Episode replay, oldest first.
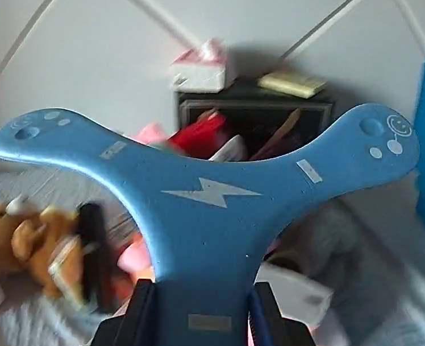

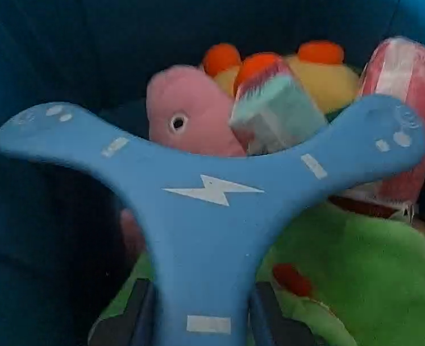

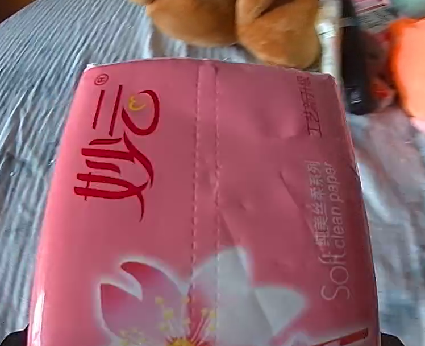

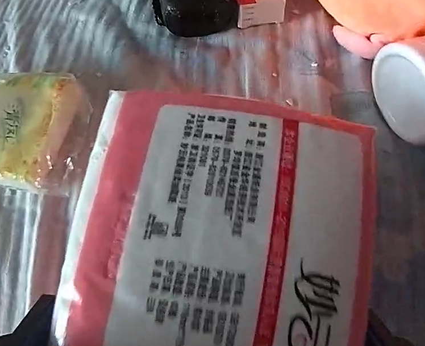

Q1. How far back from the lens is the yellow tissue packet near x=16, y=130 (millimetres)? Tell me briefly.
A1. Roughly 145 millimeters.

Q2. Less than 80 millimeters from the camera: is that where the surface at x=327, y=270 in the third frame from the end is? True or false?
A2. false

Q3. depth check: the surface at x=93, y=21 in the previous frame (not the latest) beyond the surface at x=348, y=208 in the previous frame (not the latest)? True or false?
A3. true

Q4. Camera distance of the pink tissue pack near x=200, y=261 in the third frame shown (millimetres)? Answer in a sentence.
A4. It's roughly 85 millimeters from the lens.

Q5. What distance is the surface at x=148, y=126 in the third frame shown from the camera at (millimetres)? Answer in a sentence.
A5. The depth is 103 millimeters.

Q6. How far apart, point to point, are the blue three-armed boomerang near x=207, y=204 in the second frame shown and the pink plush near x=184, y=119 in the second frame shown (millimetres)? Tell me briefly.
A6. roughly 102 millimeters

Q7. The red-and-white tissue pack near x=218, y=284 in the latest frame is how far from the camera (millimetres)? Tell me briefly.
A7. 76 millimeters, roughly.

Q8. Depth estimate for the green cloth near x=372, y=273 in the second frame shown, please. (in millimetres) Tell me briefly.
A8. About 148 millimeters.

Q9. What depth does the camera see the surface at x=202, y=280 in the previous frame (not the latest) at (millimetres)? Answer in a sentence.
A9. That's 83 millimeters.

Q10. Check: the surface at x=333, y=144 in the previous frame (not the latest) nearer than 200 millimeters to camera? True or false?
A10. true

